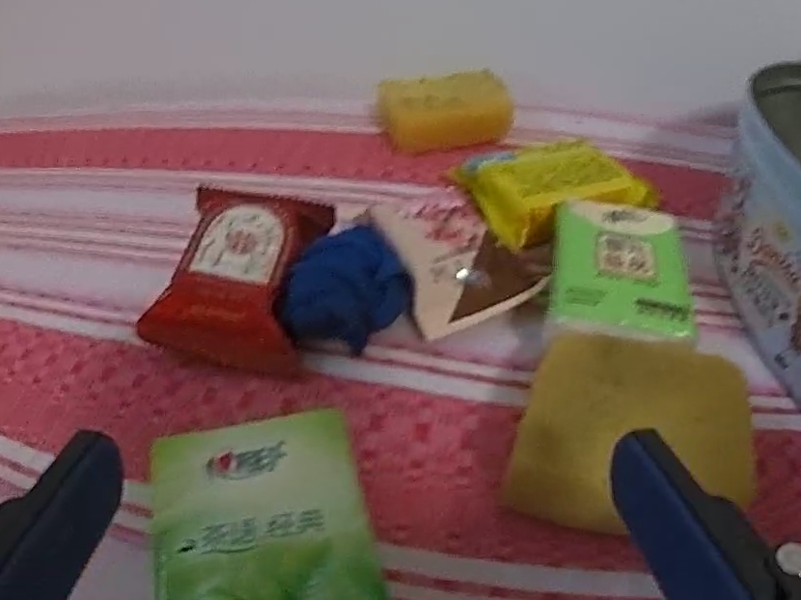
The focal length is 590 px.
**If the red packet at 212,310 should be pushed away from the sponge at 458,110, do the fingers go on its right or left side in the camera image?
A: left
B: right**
B

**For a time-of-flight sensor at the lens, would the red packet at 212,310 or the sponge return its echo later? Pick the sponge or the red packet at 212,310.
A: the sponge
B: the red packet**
A

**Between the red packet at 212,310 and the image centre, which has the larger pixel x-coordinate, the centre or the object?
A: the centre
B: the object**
A

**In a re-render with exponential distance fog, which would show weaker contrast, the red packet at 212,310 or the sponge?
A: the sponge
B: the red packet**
A

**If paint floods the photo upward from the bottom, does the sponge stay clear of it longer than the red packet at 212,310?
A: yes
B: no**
A

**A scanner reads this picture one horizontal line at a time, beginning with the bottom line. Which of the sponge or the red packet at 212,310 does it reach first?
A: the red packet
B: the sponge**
A

